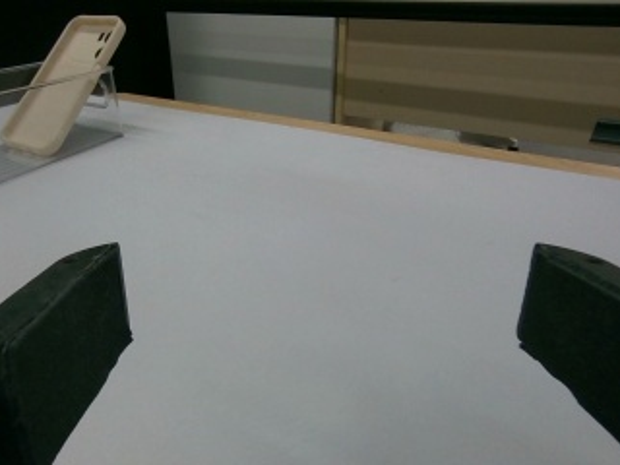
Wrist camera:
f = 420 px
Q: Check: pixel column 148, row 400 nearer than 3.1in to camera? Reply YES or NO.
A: NO
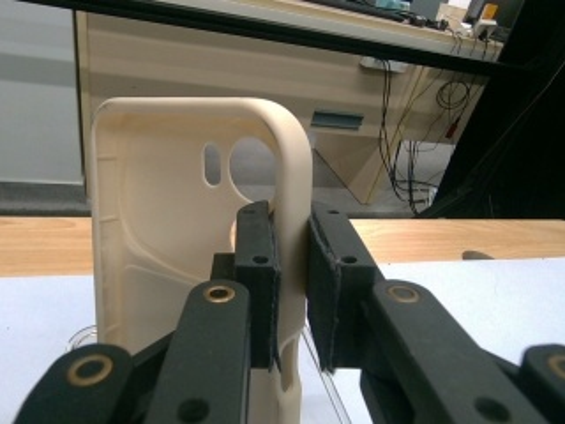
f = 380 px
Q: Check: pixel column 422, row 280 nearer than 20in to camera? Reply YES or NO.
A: YES
